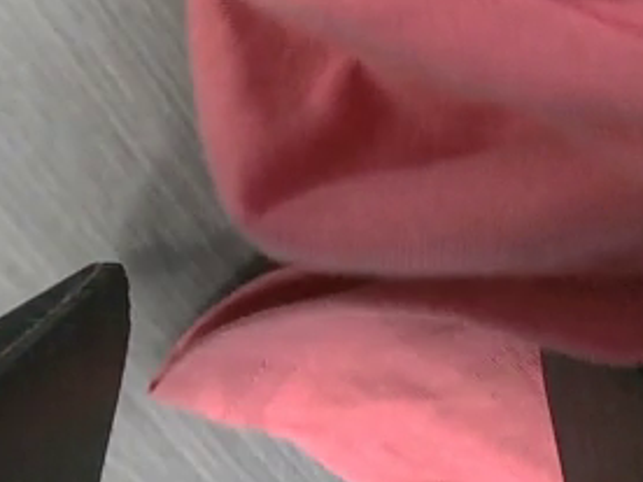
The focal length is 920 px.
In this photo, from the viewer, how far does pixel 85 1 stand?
13.4 cm

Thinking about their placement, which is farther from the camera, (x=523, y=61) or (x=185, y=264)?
(x=185, y=264)

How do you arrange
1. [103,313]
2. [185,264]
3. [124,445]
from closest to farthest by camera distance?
[103,313], [185,264], [124,445]

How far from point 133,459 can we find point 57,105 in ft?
0.24

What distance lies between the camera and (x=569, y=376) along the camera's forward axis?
130 millimetres

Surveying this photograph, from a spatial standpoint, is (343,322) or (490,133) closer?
(490,133)

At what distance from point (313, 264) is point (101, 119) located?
0.05 metres

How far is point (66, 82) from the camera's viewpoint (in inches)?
5.53

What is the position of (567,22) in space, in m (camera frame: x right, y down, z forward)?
(0.022, -0.019, 0.079)

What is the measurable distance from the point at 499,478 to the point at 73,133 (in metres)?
0.10

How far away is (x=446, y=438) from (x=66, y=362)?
0.07m

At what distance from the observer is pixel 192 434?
176 mm

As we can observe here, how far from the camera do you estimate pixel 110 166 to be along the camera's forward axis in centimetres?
14.8

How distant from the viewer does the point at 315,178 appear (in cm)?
12.0

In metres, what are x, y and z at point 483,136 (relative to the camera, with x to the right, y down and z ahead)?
(0.019, -0.013, 0.108)

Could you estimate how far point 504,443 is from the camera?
0.539 feet

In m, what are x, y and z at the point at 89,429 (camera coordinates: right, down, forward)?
(-0.032, 0.026, 0.129)

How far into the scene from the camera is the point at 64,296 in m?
0.13

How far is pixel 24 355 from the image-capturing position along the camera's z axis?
104 mm

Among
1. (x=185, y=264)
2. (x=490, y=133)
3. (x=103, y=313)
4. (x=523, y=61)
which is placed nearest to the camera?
(x=523, y=61)

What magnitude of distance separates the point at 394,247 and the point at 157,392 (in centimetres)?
7.2
